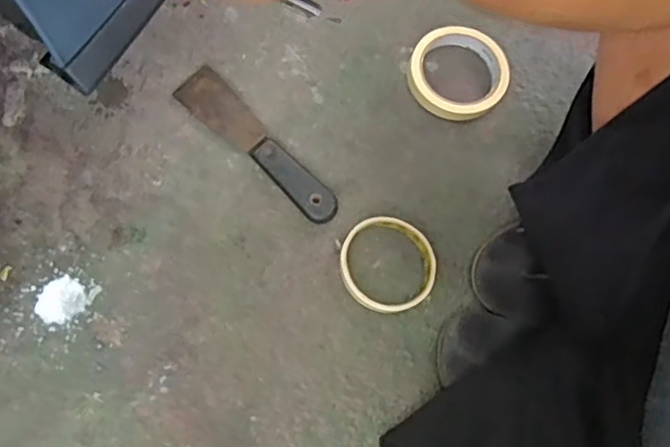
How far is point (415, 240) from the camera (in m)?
0.529
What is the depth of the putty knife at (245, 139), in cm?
58.1
